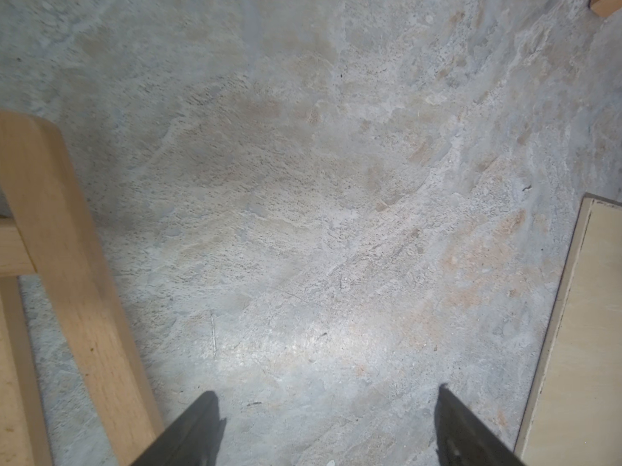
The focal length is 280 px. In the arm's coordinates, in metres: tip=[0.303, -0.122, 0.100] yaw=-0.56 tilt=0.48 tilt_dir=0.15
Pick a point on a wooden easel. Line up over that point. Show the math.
Wooden easel: pixel (19, 133)
Spot straight below the gripper: (277, 301)
Error right in the picture ~ -0.095 m
Error up in the picture ~ 0.083 m
Picture right, in the arm's axes = (cos(yaw), sin(yaw)) = (cos(-0.56), sin(-0.56)) = (0.847, -0.531)
Picture up, in the arm's axes = (-sin(yaw), cos(yaw)) = (0.531, 0.847)
Move = error right * picture right + error up * picture up = -0.095 * (0.847, -0.531) + 0.083 * (0.531, 0.847) = (-0.036, 0.121) m
Goal = tip + move = (0.303, -0.122) + (-0.036, 0.121) = (0.267, -0.001) m
Distance to move = sqrt((-0.036)**2 + 0.121**2) = 0.126 m
Lined up already (within 0.02 m)? 0.126 >= 0.02, so no
